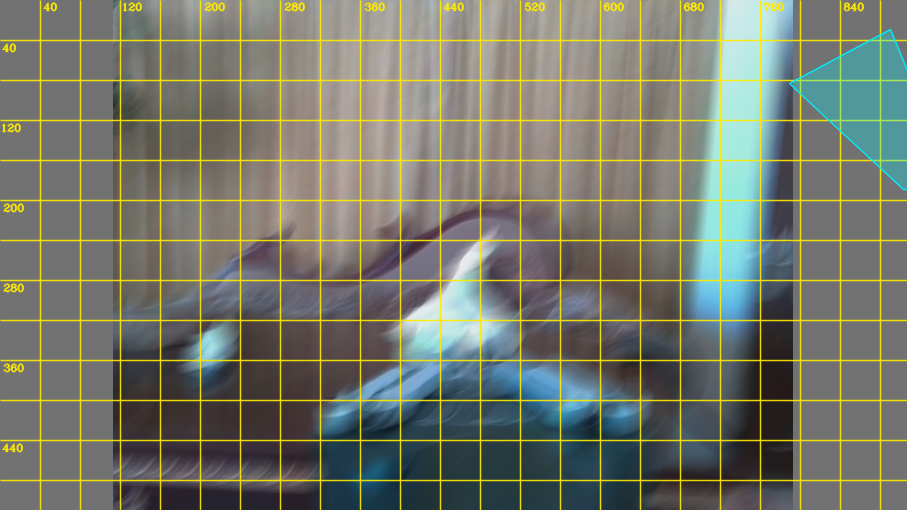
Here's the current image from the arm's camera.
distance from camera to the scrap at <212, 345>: 0.54 m.
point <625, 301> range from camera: 2.50 m.
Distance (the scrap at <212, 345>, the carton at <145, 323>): 0.14 m.
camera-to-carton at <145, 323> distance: 0.59 m.
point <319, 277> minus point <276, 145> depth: -0.49 m.
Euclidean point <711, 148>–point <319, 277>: 2.00 m.
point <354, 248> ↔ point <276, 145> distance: 0.76 m.
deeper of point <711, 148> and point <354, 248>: Point <354, 248>.
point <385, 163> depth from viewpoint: 2.45 m.
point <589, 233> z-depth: 2.51 m.
